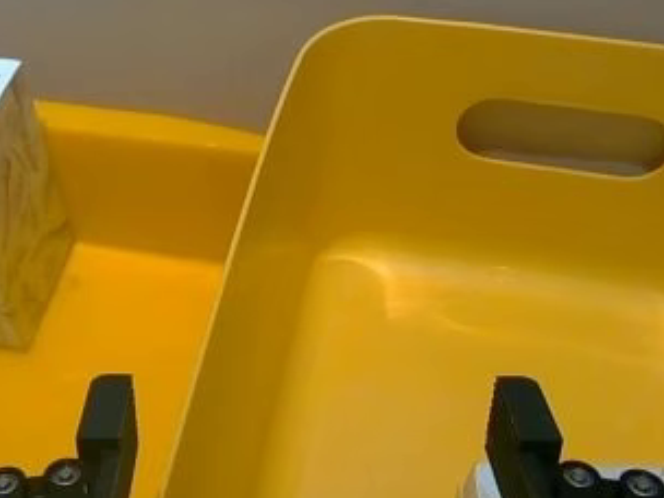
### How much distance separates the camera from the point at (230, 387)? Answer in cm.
24.1 cm

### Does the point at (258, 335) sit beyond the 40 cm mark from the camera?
nope

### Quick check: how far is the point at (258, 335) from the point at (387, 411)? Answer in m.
0.086 m

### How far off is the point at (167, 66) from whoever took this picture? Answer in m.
0.350 m

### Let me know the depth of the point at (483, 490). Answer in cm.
28.4 cm

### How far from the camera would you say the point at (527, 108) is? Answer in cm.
33.4 cm

